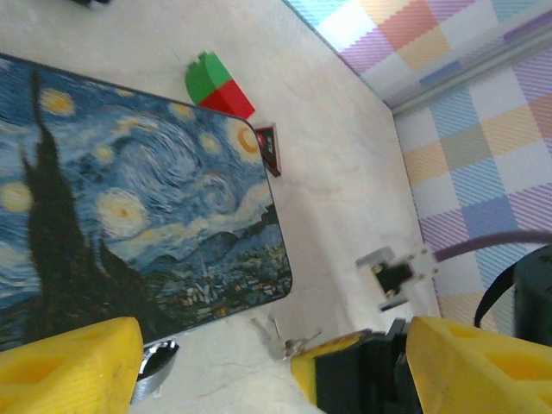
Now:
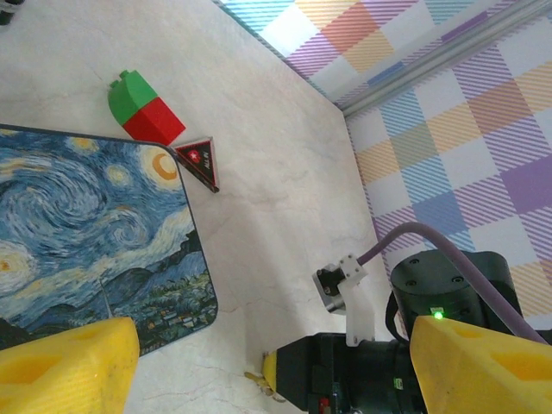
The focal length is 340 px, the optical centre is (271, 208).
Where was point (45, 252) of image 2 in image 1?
[153, 205]
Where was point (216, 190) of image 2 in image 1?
[278, 174]
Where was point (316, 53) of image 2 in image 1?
[371, 49]
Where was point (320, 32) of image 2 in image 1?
[377, 27]
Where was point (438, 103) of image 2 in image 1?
[495, 105]
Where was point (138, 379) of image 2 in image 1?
[207, 346]
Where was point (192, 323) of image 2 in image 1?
[271, 292]
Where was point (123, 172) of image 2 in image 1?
[214, 140]
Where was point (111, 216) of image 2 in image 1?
[205, 181]
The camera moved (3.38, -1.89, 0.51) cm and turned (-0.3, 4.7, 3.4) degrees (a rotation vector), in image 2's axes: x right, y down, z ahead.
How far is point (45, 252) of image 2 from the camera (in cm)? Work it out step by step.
Match in image 1: (153, 205)
Lens distortion: small
With the camera's turn undone = (153, 205) rotated by (0.3, -4.7, -3.4) degrees = (121, 211)
Disparity in x = 121 - 45 = 76 px
Pixels from centre = 121 - 271 = -150 px
Depth = (focal length * move right - pixels from centre * move ahead) / disparity = (340 * 3.38 - (-150) * 0.51) / 76 = (1149.2 - (-76.5)) / 76 = 1225.7 / 76 = 16.1 cm
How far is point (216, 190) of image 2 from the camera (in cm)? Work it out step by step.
Match in image 1: (278, 174)
Lens distortion: small
With the camera's turn undone = (278, 174) rotated by (0.3, -4.7, -3.4) degrees = (248, 173)
Disparity in x = 248 - 216 = 32 px
Pixels from centre = 248 - 271 = -23 px
Depth = (focal length * move right - pixels from centre * move ahead) / disparity = (340 * 3.38 - (-23) * 0.51) / 32 = (1149.2 - (-11.73)) / 32 = 1160.93 / 32 = 36.3 cm
